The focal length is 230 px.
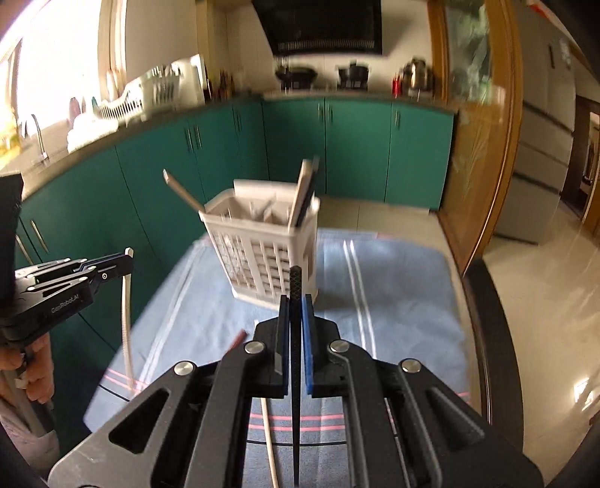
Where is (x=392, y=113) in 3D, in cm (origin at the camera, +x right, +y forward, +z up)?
(58.8, 117.5, 80.4)

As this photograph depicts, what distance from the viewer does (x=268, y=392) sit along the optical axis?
0.201 ft

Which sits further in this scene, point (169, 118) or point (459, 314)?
point (169, 118)

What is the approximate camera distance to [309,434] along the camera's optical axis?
0.20 m

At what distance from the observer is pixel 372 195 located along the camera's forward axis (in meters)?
1.55

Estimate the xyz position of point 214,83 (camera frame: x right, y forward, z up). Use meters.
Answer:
(-0.629, 1.373, 1.229)

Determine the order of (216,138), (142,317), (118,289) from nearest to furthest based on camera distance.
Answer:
(142,317) → (118,289) → (216,138)

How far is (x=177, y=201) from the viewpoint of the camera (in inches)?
32.58

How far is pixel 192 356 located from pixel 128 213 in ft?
1.87

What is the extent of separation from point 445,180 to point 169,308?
171.0 cm

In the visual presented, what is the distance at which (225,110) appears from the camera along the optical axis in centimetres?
100.5

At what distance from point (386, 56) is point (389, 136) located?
2.656 ft

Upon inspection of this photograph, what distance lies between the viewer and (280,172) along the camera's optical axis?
5.347ft

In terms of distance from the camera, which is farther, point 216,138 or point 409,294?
point 216,138

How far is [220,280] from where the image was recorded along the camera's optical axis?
0.41 metres

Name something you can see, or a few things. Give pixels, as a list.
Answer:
- black patterned chopstick (295, 338)

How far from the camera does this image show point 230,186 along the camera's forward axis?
3.902 feet

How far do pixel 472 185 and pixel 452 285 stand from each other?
0.96m
